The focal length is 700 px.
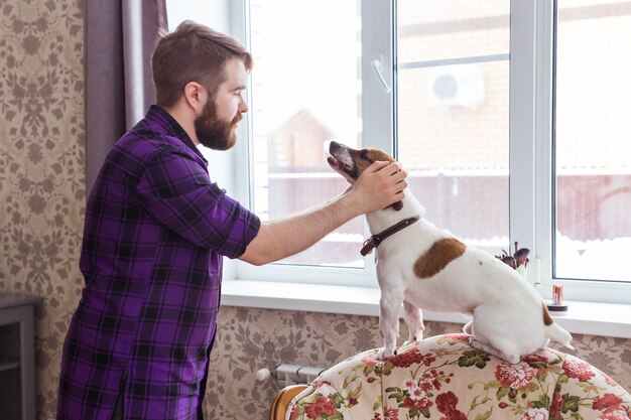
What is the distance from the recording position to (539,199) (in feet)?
6.86

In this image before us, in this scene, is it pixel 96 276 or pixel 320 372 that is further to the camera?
pixel 320 372

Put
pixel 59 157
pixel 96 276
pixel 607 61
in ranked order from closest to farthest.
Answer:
pixel 96 276 < pixel 607 61 < pixel 59 157

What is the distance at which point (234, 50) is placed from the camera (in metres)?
1.52

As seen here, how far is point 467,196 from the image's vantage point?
223 centimetres

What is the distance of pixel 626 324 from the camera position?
5.67 ft

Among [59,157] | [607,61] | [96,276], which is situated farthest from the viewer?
[59,157]

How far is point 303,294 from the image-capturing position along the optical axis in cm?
225

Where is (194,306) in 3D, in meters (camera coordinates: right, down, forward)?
(-0.25, 0.20, 1.45)

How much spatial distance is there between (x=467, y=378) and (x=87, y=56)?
5.16ft

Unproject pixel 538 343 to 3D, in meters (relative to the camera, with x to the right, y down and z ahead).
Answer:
(0.46, 0.28, 1.44)

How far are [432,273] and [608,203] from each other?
0.88 metres

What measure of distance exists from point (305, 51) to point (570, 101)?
3.07ft

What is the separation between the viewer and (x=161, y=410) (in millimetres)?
1432

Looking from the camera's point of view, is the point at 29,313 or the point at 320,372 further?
the point at 29,313

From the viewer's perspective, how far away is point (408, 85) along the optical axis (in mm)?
2287

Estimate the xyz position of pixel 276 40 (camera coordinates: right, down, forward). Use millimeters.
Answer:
(-143, -623, 2559)

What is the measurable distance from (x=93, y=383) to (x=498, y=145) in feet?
4.54

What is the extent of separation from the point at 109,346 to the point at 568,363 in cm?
95

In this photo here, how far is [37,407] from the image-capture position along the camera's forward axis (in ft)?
8.90

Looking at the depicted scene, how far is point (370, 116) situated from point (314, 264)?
22.6 inches

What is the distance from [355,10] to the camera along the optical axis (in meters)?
2.38

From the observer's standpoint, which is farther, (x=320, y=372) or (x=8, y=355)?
(x=8, y=355)
